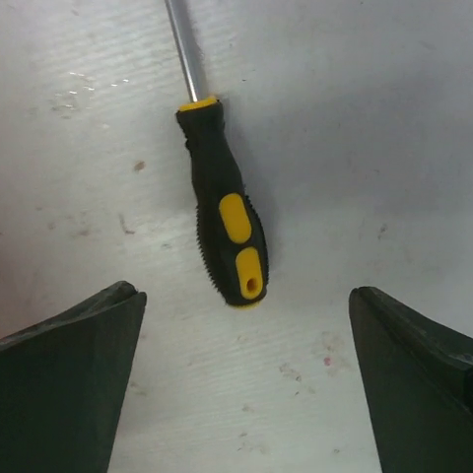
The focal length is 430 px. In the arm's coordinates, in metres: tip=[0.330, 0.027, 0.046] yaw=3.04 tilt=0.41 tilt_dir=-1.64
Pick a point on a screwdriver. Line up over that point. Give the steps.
Screwdriver: at (230, 232)
Where the gripper would land: (245, 265)
Offset right in the image ≈ -0.005 m
Offset up in the image ≈ 0.014 m
Image right, in the arm's axes = (cos(yaw), sin(yaw)) = (cos(3.04), sin(3.04)) = (-0.995, 0.101)
Image up, in the arm's axes = (-sin(yaw), cos(yaw)) = (-0.101, -0.995)
Move = offset right × image right + offset up × image up = -0.005 × (-0.995, 0.101) + 0.014 × (-0.101, -0.995) = (0.004, -0.014) m
New position = tip + move = (0.330, 0.027) + (0.004, -0.014) = (0.334, 0.013) m
Length of the move = √(0.004² + (-0.014)²) = 0.015 m
Lined up to begin with (within 0.02 m)? 0.015 < 0.02, so yes
